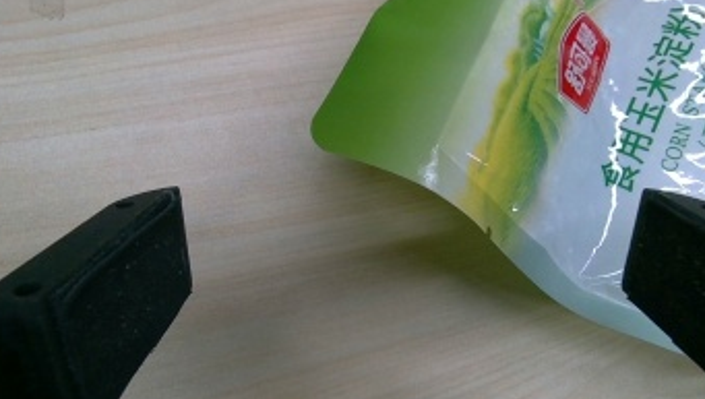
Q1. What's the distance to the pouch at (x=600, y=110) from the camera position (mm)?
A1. 151mm.

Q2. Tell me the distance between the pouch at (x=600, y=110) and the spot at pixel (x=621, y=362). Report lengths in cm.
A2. 8.9cm.

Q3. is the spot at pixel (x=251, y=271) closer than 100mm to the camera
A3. No.

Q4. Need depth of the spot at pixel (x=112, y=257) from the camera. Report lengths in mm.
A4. 68mm.

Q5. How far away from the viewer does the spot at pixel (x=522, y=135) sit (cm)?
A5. 13.0cm.

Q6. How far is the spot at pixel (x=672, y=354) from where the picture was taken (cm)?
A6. 15.7cm.

